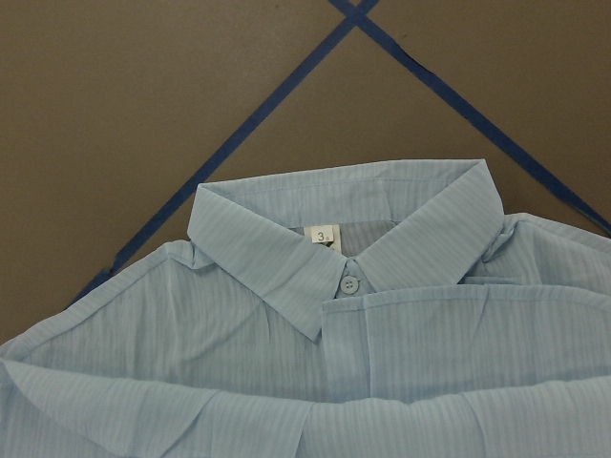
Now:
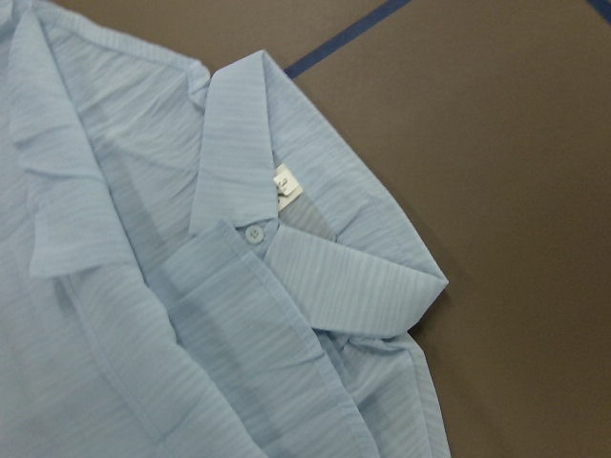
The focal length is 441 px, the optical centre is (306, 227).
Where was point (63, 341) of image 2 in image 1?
out of view
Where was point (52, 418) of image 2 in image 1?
out of view
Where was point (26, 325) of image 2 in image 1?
out of view
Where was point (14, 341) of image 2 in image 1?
out of view
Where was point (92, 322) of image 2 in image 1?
out of view
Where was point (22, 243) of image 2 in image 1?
out of view
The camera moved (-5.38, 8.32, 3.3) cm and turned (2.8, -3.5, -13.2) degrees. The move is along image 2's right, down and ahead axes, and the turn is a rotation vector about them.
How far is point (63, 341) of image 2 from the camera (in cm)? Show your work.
Match in image 1: out of view, so can't triangulate
Estimated depth ~ 29.3 cm
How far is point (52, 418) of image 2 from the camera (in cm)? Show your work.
Match in image 1: out of view, so can't triangulate
Estimated depth ~ 28.2 cm
